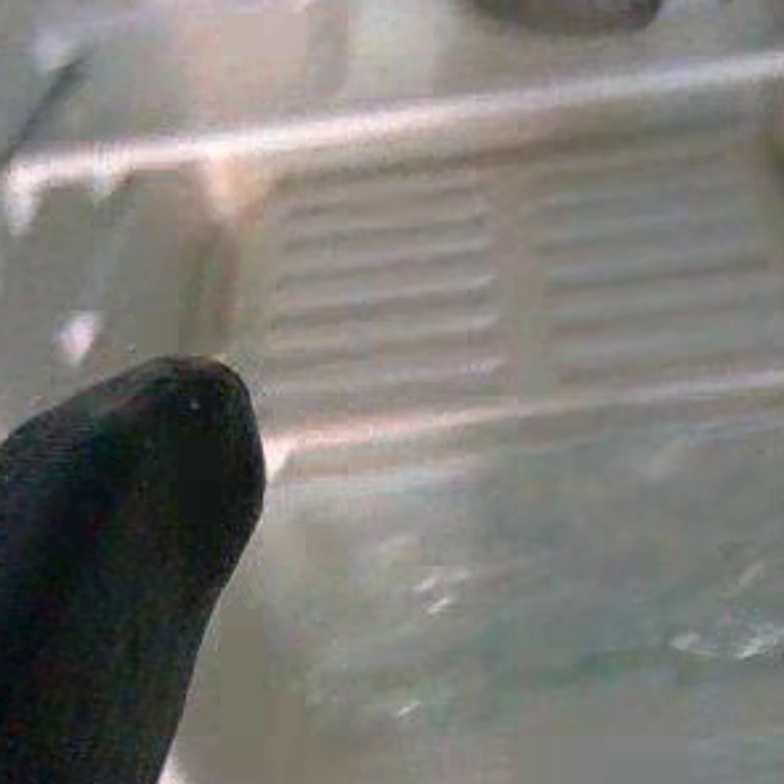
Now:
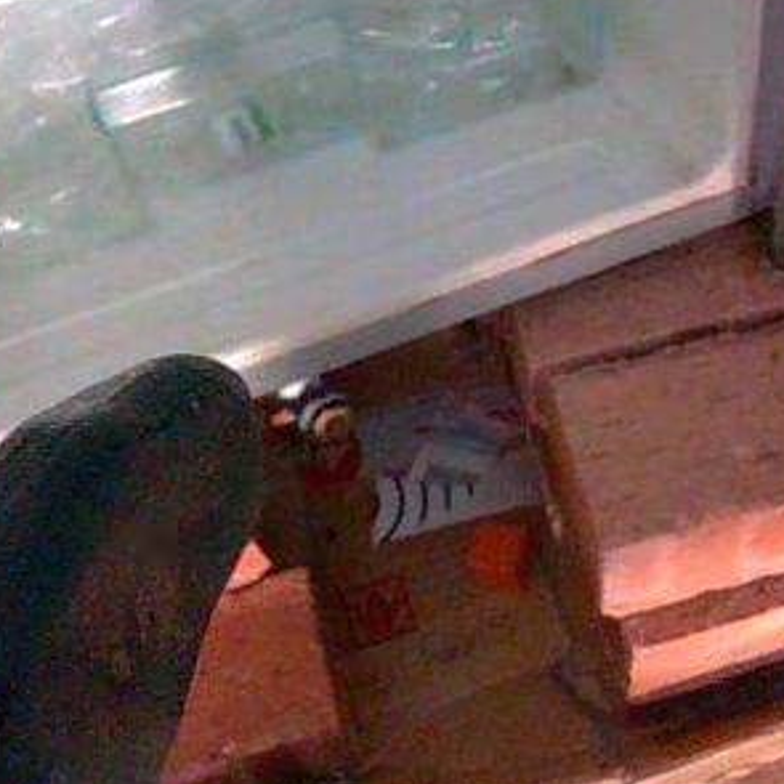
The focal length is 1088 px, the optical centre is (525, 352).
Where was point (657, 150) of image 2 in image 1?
out of view
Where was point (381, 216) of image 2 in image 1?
[668, 750]
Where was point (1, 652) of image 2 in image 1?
on the gripper
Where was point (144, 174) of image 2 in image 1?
[505, 674]
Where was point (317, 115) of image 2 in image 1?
[633, 654]
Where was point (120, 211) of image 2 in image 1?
[484, 698]
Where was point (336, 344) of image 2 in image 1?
out of view
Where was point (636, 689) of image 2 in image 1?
out of view
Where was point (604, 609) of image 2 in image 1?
out of view
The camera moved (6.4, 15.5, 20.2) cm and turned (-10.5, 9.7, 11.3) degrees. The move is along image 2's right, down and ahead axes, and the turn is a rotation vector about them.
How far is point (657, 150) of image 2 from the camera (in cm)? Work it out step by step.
In image 1: out of view, so can't triangulate
Estimated depth ~ 45.6 cm
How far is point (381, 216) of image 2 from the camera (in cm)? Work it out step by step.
In image 1: (668, 750)
Lens distortion: small
Without the rotation = (668, 750) rotated by (10.5, -9.7, -11.3) degrees = (533, 518)
Shift in y = 518 - 216 = 302 px
Pixels from centre = 518 - 352 = 166 px
Depth = (focal length * move down - pixels from centre * move ahead) / shift = (1088 * 15.5 - 166 * 20.2) / 302 = (16864 - 3353.2) / 302 = 13510.8 / 302 = 44.7 cm
